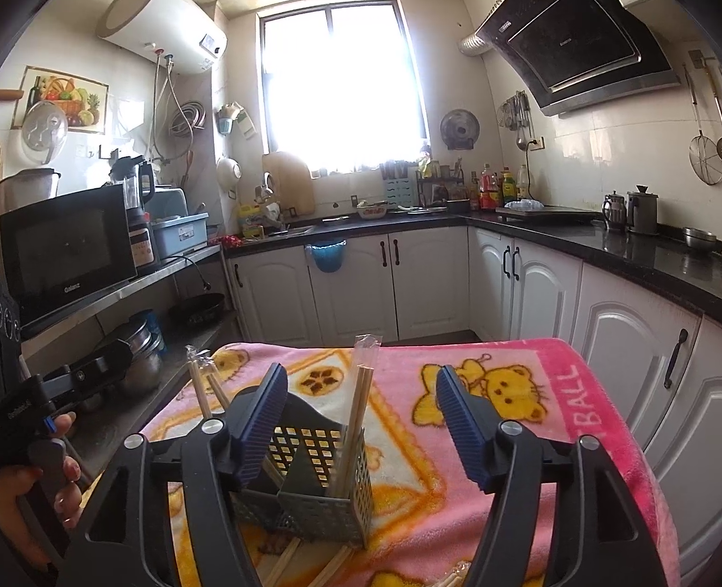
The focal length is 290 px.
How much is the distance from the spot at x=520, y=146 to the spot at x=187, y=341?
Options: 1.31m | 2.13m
2.13m
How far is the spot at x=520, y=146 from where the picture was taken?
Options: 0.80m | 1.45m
1.45m
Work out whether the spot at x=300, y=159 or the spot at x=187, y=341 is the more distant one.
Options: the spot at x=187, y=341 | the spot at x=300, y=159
the spot at x=300, y=159
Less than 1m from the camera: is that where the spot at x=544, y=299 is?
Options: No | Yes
Yes
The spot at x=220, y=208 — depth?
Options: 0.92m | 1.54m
1.54m
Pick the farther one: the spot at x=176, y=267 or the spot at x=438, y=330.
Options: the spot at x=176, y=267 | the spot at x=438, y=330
the spot at x=438, y=330
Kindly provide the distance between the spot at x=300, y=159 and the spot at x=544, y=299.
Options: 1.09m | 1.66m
1.66m
